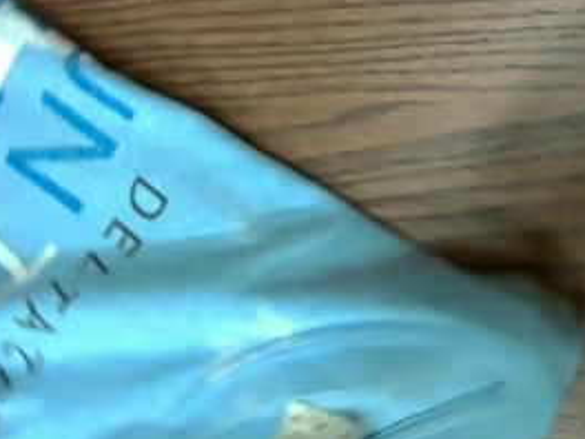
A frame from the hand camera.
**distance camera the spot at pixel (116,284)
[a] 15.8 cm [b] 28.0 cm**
[b] 28.0 cm

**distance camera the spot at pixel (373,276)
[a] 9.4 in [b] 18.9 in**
[a] 9.4 in

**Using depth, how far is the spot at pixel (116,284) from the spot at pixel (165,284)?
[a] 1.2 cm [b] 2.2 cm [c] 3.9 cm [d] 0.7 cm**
[b] 2.2 cm

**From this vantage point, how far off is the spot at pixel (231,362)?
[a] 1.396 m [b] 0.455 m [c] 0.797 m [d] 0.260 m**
[d] 0.260 m

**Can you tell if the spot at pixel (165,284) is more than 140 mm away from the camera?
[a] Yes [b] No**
[a] Yes

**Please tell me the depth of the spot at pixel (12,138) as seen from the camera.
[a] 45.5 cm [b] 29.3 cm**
[b] 29.3 cm

